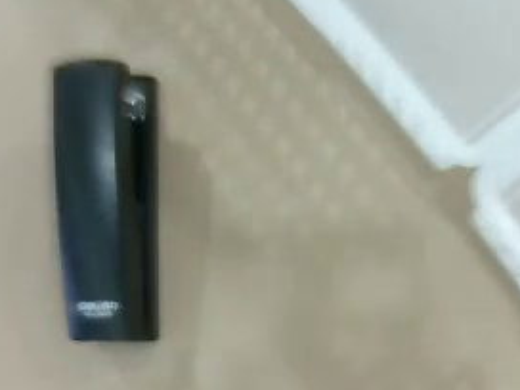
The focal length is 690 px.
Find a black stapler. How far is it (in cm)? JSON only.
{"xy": [104, 106], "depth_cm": 26.0}
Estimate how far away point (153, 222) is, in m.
0.303
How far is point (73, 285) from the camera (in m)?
0.268
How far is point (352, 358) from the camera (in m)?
0.289
